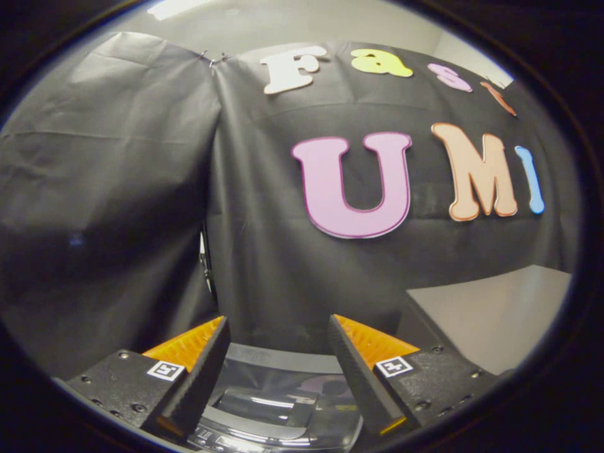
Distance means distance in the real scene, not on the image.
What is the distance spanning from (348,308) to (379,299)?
46mm

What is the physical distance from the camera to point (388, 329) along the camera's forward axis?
255mm

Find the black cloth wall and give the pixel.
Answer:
(139, 207)

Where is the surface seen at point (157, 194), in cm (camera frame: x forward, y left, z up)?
(28.2, 24.0, 6.5)

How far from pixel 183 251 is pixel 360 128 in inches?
14.17

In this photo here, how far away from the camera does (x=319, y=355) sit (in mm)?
281

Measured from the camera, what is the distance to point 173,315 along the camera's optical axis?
0.943ft

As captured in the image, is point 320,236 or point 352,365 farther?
point 320,236

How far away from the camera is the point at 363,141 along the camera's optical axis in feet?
0.865

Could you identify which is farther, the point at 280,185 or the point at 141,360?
the point at 280,185

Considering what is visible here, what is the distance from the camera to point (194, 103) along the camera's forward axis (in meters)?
0.307

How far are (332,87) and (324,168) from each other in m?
0.177

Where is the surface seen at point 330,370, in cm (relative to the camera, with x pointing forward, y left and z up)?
(24.1, -5.1, -25.1)

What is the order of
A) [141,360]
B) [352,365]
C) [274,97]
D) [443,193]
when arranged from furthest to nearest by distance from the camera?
[274,97]
[443,193]
[352,365]
[141,360]

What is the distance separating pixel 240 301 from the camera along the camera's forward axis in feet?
0.983

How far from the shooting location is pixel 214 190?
0.316 metres

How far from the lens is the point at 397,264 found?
260 mm

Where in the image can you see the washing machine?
(278, 403)

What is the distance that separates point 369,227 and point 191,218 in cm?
28.3
